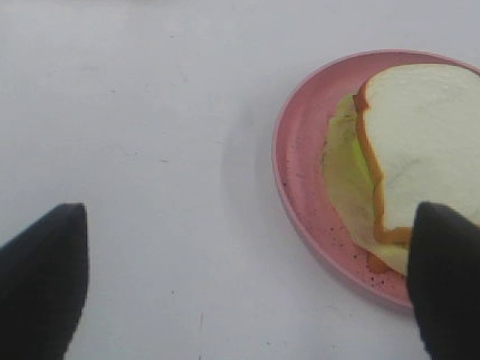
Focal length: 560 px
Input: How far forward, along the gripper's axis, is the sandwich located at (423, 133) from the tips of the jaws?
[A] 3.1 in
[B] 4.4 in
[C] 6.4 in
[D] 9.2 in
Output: [D]
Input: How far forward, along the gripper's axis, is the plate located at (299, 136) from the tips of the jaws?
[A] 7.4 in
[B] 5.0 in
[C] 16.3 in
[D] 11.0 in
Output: [D]
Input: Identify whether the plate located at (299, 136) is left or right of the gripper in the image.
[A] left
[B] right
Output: [B]
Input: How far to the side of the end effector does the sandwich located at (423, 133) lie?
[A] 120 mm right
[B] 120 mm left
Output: [A]
